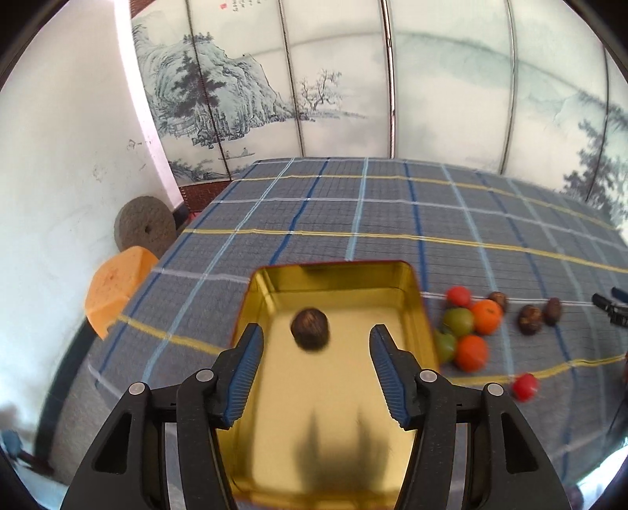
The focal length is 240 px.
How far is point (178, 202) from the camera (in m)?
1.583
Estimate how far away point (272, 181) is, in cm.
54.8
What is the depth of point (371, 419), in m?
0.183
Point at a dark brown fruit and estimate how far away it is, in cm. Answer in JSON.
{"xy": [310, 325], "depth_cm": 23.8}
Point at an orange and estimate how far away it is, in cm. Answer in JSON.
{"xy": [487, 312], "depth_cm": 20.8}
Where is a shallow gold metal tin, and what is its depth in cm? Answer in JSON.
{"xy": [317, 438], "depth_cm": 17.5}
